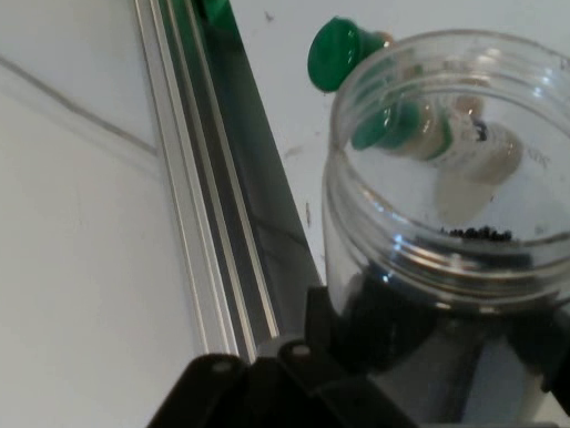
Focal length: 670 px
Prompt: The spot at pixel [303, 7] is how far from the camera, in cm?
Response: Estimated at 52.9 centimeters.

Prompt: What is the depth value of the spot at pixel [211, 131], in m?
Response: I'd say 0.694 meters.

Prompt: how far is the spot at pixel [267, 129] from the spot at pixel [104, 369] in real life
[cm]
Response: Roughly 41.4 centimeters.

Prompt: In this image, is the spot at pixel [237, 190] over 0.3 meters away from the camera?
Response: Yes

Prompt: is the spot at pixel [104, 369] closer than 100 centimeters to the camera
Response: Yes

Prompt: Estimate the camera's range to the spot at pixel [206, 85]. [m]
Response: I'd estimate 0.740 meters.

